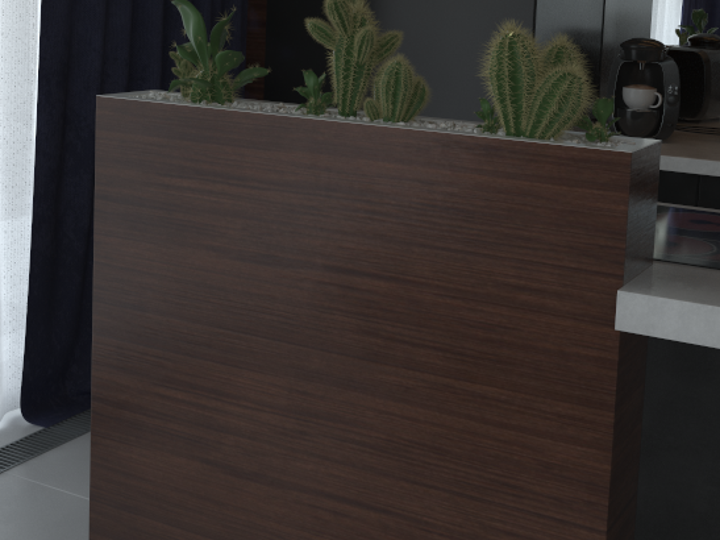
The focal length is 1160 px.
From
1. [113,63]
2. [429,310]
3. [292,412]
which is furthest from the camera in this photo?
[113,63]

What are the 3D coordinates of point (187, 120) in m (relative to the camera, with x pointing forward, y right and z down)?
(2.10, -0.31, -0.27)

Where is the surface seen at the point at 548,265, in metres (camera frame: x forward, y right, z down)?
(1.82, 0.29, -0.01)

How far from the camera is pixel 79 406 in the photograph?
3290 millimetres

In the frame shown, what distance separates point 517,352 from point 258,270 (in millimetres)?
495

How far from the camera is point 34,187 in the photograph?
3045mm

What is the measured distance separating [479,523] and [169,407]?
64cm

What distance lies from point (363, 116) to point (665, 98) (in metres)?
1.69

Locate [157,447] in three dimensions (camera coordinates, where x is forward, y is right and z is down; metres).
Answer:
(2.28, -0.39, 0.33)

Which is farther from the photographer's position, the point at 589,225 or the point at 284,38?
the point at 284,38

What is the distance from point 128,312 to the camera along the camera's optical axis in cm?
225

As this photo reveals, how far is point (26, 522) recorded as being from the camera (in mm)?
2631

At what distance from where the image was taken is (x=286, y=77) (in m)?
3.75

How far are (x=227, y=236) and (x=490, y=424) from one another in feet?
1.88

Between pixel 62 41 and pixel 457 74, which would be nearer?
pixel 62 41

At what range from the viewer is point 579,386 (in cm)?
184

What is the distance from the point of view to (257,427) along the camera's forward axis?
2152 mm

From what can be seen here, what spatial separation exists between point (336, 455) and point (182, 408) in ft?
1.09

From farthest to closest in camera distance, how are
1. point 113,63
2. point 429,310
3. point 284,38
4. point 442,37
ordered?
point 284,38, point 442,37, point 113,63, point 429,310

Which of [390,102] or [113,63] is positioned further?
[113,63]

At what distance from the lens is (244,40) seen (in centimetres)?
380

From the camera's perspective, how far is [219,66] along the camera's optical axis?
211cm

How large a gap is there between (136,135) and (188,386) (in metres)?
0.48
